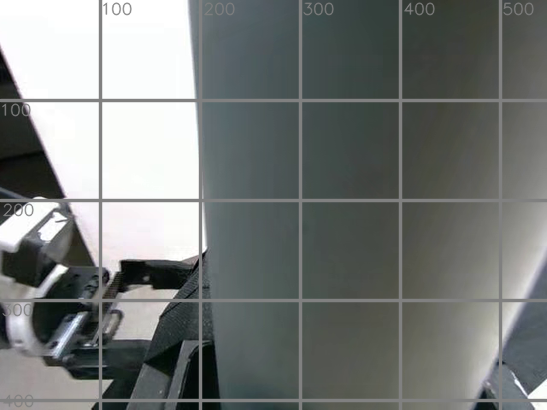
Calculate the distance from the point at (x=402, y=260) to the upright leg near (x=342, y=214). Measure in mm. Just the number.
10

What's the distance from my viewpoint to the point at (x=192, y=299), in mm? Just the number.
72

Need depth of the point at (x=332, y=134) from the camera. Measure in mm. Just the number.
41

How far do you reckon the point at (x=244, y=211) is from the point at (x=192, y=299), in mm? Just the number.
32

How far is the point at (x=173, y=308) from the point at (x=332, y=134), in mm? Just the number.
51

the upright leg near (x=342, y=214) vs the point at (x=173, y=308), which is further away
point at (x=173, y=308)

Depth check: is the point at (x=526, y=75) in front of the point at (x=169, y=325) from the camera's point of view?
Yes

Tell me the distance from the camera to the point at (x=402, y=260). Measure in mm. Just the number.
46

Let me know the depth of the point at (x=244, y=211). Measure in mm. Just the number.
50

